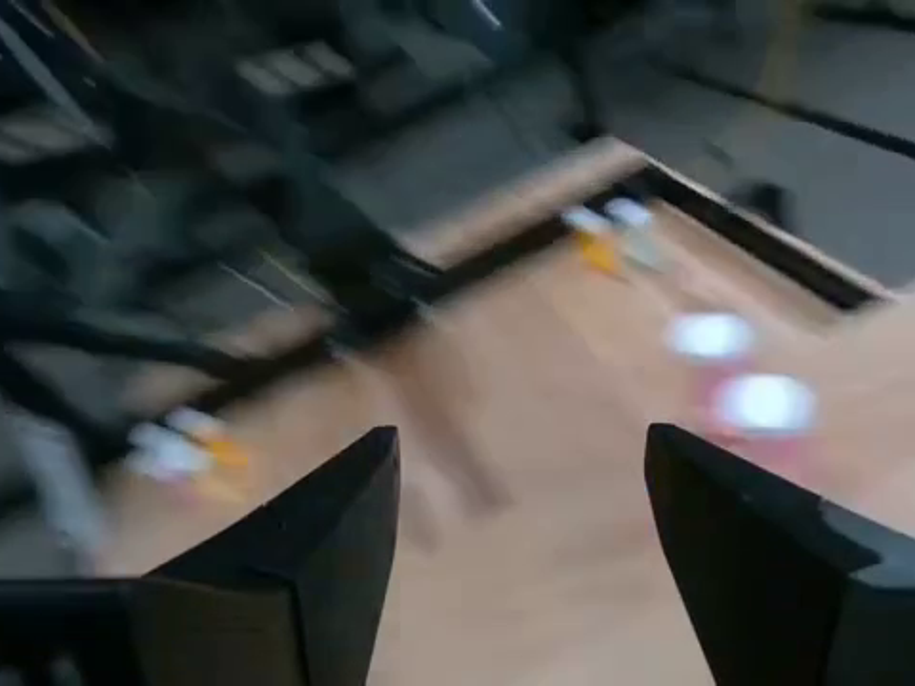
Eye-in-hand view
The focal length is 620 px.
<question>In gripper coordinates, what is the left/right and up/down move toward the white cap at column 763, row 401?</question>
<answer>right by 0.10 meters, down by 0.04 meters</answer>
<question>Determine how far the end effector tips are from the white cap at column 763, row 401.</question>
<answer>0.15 meters</answer>
